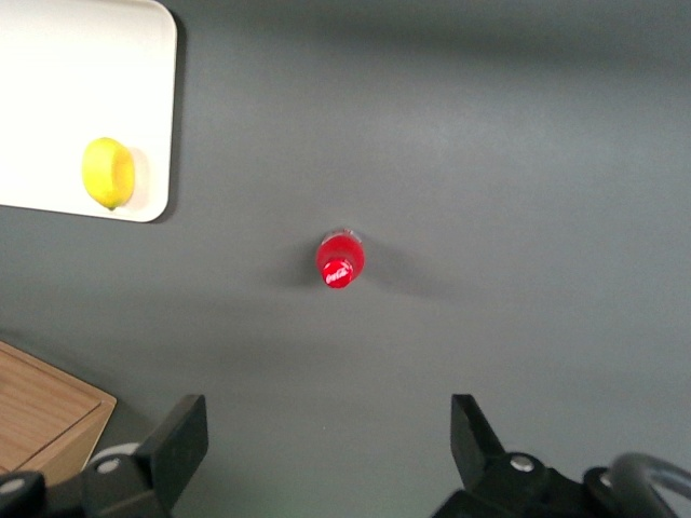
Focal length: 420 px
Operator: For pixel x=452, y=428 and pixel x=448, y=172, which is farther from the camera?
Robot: Pixel x=448, y=172.
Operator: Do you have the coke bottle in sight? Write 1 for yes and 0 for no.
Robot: 1
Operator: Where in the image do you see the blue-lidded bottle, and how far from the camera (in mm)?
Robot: Not visible.
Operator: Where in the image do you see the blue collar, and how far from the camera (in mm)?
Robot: Not in this picture.
